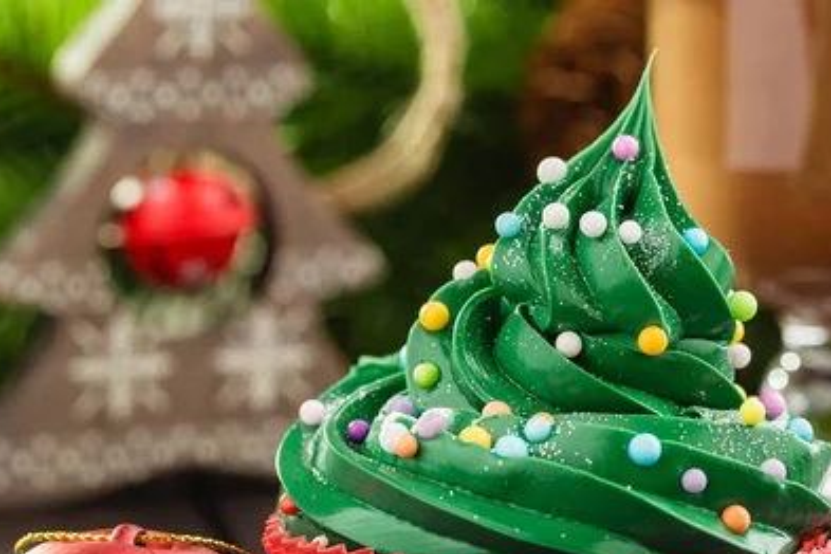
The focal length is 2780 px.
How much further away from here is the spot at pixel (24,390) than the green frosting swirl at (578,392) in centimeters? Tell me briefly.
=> By about 13 centimetres.
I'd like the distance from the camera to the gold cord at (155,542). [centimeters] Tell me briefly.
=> 33 centimetres, roughly.
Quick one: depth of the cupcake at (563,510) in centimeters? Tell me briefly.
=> Looks like 32 centimetres.
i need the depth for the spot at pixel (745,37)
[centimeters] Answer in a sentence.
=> That's 41 centimetres.
